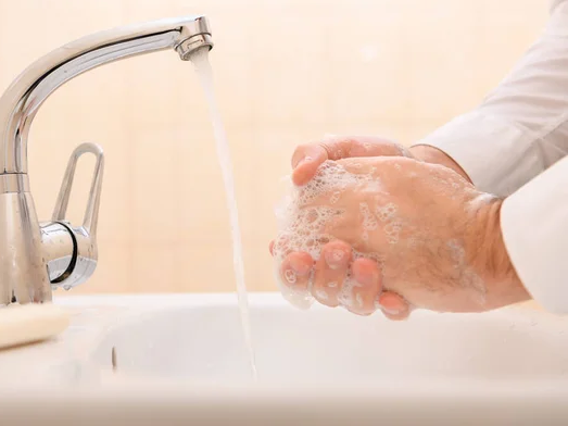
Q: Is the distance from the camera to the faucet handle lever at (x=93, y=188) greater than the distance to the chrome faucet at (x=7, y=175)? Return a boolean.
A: true
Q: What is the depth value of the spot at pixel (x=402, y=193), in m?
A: 0.493 m
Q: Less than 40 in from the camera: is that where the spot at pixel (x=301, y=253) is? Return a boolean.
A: true
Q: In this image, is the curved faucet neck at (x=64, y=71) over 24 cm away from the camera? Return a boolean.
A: true
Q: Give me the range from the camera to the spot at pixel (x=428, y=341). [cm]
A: 64.3 cm
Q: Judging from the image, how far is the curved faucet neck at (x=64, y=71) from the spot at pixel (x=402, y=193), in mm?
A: 204 mm
